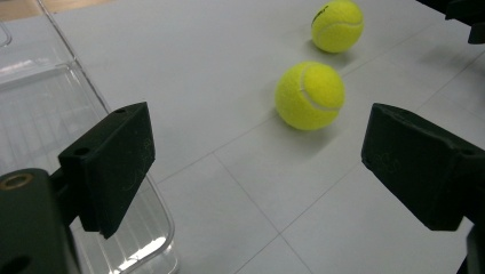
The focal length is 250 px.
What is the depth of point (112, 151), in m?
0.07
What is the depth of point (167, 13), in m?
0.36
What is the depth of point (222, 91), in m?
0.28
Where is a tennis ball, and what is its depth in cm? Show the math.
Location: (310, 93)
Endpoints: (275, 95), (343, 95)
Size in pixels = 343 - 275 = 68 px
True size ≈ 6.2 cm
Distance = focal length * true size / size in pixels = 250 * 6.2 / 68 = 22.8 cm
